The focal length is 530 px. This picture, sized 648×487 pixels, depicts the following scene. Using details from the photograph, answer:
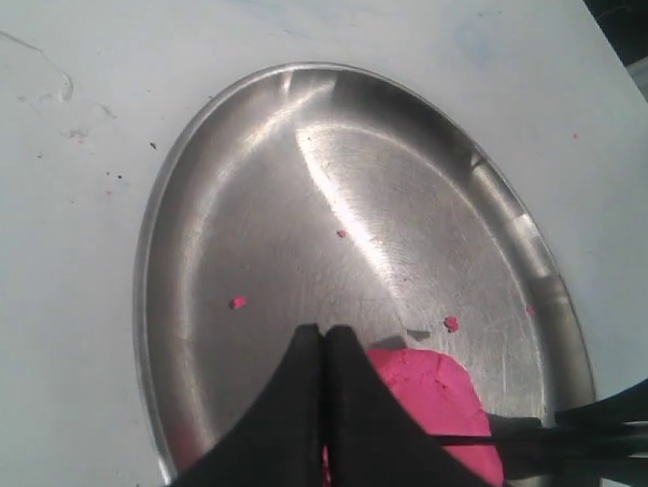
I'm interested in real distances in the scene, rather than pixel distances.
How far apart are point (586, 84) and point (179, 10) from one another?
42.5cm

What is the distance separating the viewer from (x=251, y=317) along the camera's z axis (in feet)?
0.645

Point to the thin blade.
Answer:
(535,442)

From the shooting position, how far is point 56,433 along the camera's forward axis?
0.154 metres

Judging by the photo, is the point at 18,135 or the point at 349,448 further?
the point at 18,135

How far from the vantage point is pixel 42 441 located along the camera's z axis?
152 millimetres

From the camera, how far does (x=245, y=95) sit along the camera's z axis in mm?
230

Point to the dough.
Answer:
[438,402]

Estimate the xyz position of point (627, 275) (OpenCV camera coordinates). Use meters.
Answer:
(0.228, 0.024, 0.407)

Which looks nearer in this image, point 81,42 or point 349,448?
point 349,448

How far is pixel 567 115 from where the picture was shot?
1.505 ft

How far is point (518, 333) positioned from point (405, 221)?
0.089 meters

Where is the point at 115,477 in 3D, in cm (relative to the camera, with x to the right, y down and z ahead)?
(-6.1, 6.8, 15.9)

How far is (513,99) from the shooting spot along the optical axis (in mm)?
409

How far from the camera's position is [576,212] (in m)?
0.397

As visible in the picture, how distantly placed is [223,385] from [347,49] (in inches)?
8.22

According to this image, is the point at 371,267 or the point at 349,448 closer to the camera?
the point at 349,448

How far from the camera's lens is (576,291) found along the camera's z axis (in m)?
0.352

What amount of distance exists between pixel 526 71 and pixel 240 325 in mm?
365
